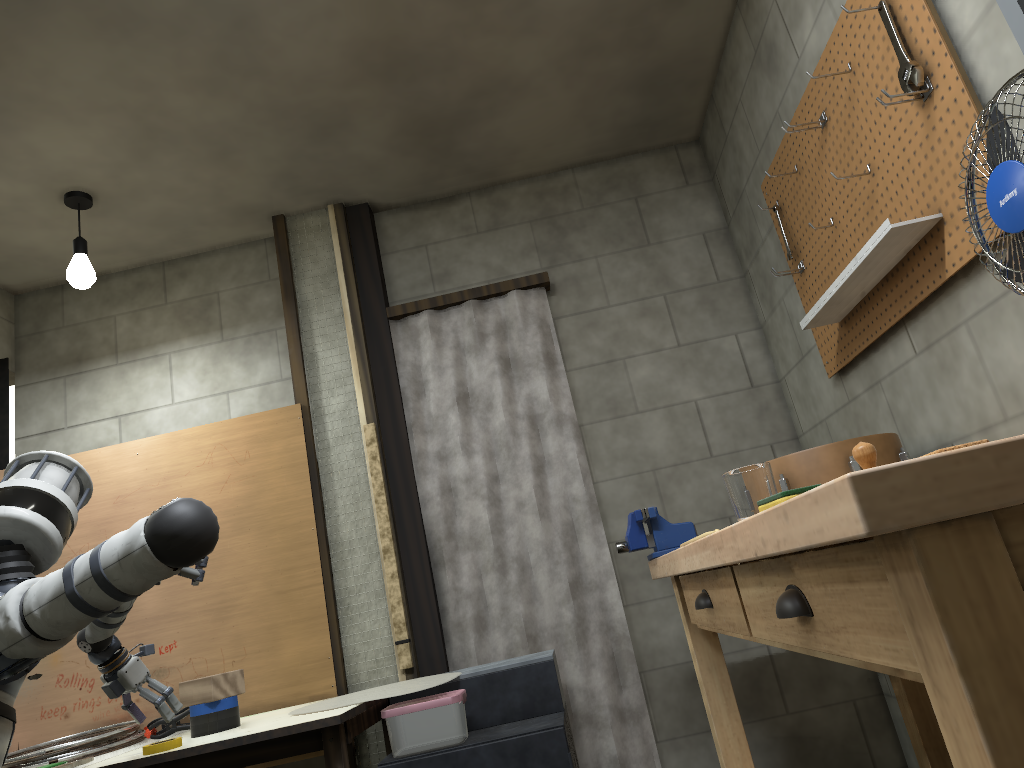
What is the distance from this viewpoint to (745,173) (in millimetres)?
2342

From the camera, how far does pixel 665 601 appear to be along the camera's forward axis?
228.5cm

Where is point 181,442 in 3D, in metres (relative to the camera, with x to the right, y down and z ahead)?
(-1.098, 0.194, 2.406)

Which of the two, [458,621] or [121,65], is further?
[458,621]

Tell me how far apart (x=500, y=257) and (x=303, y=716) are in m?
1.640

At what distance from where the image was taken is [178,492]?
2358mm

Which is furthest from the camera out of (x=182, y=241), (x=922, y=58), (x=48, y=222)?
(x=182, y=241)

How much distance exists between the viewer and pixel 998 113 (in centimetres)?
82.4

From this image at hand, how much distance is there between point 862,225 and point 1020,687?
1.308 m

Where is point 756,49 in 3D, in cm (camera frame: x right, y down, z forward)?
(69.1, -94.6, 204.8)

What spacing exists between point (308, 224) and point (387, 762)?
1.807 meters

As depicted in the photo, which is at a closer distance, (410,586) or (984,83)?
(984,83)

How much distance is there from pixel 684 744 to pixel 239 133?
7.464ft

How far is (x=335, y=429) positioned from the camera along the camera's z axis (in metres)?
2.418

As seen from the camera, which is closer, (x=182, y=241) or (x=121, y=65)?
(x=121, y=65)

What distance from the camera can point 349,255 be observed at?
2581mm

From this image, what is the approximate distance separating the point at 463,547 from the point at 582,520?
0.392m

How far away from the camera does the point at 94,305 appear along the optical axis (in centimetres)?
273.9

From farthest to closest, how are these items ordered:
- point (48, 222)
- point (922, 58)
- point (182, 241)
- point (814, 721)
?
point (182, 241) > point (48, 222) > point (814, 721) > point (922, 58)

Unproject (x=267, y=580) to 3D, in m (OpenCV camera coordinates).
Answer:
(-0.762, 0.612, 2.256)

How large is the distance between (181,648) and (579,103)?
2138 mm

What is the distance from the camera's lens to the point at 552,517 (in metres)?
2.330

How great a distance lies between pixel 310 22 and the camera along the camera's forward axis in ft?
6.109
